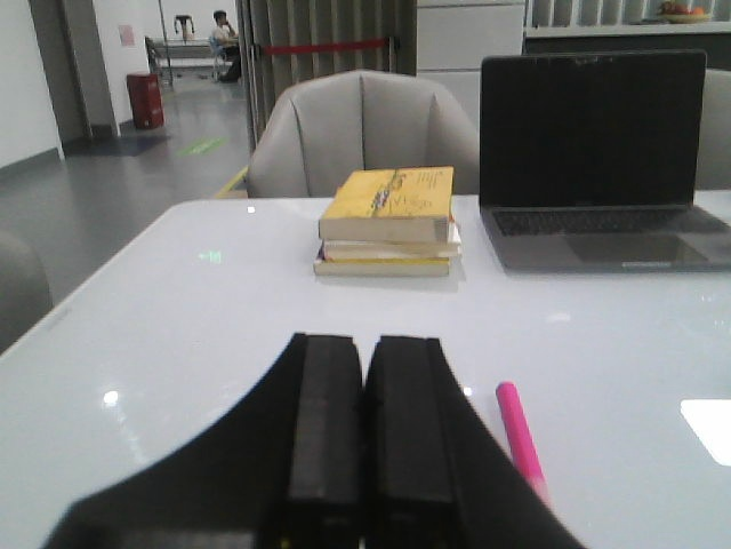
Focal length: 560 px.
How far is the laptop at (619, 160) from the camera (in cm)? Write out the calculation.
True span ≈ 29.5 cm
Edge pixels: (480, 162), (695, 160)
Apparent span = √((695 − 480)² + (162 − 160)²) = 215 px
Depth = focal length × true span / apparent span = 560 × 29.5 / 215 = 76.8 cm
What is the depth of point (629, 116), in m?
0.78
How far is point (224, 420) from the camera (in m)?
0.09
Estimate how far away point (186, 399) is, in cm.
43.3
